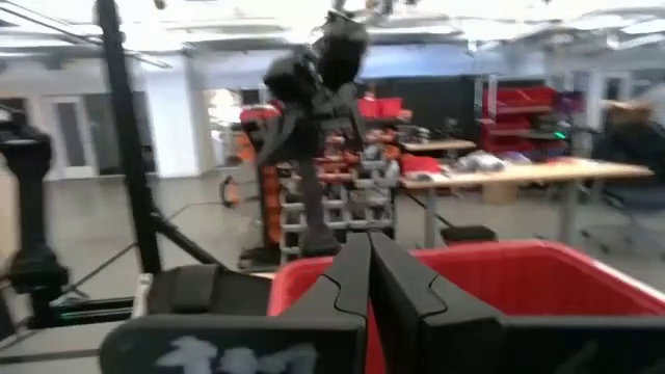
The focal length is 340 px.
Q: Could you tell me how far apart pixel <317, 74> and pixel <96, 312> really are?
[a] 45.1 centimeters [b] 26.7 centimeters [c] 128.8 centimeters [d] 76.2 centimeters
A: d
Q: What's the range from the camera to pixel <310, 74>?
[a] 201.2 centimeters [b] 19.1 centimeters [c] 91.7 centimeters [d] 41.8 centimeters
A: d
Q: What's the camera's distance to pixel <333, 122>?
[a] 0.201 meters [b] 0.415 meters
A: b
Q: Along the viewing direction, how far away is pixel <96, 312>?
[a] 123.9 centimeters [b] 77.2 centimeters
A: b
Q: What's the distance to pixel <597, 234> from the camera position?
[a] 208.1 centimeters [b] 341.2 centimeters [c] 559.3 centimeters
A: b
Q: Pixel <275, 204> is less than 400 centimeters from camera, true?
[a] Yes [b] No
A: a
